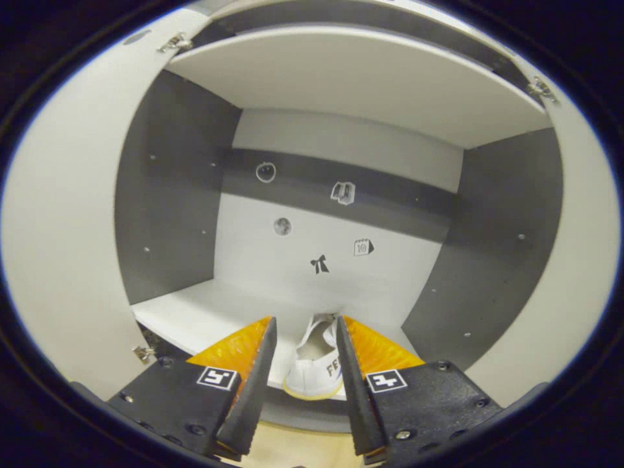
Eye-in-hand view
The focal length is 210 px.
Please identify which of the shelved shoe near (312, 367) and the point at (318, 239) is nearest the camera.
The shelved shoe near (312, 367).
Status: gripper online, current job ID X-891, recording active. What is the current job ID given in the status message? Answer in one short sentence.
The current job ID is X-891.
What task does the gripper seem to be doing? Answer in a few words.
Moving a shoe in a cabinet
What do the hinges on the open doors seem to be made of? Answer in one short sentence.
The hinges seem to be made of metal.
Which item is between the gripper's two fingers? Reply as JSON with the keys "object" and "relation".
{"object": "white shoe", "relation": "between the gripper fingers"}
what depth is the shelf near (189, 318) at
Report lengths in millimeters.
273 millimetres.
